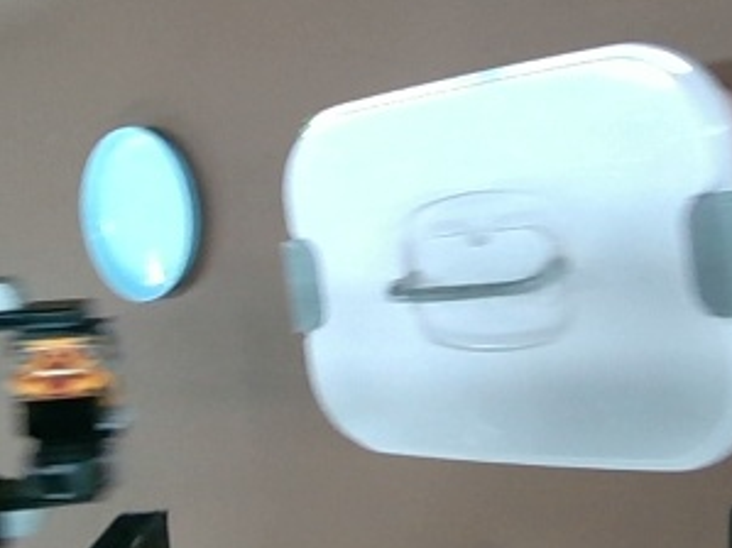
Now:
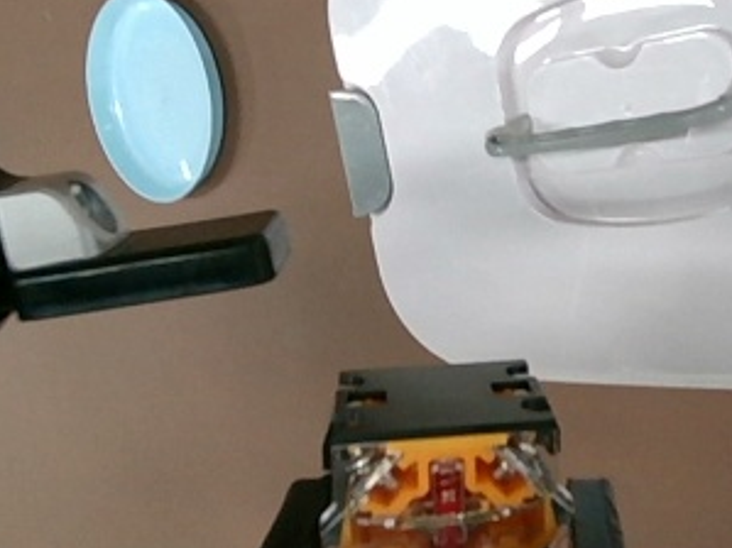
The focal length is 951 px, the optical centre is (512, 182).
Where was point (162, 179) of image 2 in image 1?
[139, 282]
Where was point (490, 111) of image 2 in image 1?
[395, 266]
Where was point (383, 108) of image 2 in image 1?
[321, 257]
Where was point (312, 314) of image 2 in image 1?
[258, 400]
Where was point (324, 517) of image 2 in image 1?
on the gripper
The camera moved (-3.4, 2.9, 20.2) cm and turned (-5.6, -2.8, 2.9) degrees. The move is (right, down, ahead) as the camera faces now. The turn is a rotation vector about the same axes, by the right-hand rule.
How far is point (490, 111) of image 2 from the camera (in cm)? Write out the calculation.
Same point in image 1: (395, 266)
Lens distortion: small
Without the rotation = (395, 266) rotated by (5.6, 2.8, -2.9) degrees = (444, 177)
Parallax in y = 177 - 111 = 66 px
Pixels from centre = 177 - 182 = -5 px
Depth = (focal length · move down - pixels from centre · move ahead) / parallax = (951 · 2.9 - (-5) · 20.2) / 66 = (2757.9 - (-101)) / 66 = 2858.9 / 66 = 43.3 cm
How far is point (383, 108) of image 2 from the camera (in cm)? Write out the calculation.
Same point in image 1: (321, 257)
Lens distortion: small
Without the rotation = (321, 257) rotated by (5.6, 2.8, -2.9) degrees = (371, 172)
Parallax in y = 172 - 108 = 64 px
Pixels from centre = 172 - 182 = -10 px
Depth = (focal length · move down - pixels from centre · move ahead) / parallax = (951 · 2.9 - (-10) · 20.2) / 64 = (2757.9 - (-202)) / 64 = 2959.9 / 64 = 46.2 cm
